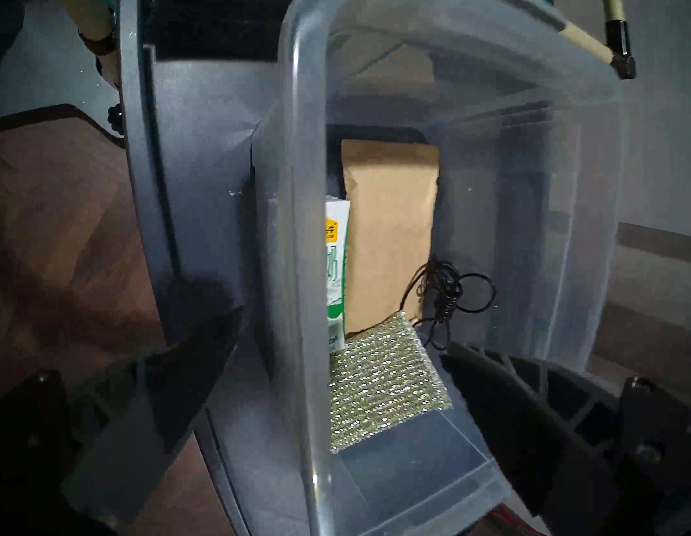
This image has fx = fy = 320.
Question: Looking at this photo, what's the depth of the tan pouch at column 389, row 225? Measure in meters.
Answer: 0.268 meters

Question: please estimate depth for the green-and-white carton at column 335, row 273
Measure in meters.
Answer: 0.240 meters

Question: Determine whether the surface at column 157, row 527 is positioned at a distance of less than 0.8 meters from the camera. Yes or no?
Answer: No

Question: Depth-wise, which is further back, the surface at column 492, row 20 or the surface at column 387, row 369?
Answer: The surface at column 387, row 369

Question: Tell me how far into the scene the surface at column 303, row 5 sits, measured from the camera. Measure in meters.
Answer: 0.066 meters

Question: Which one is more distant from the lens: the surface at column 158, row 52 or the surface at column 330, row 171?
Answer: The surface at column 330, row 171

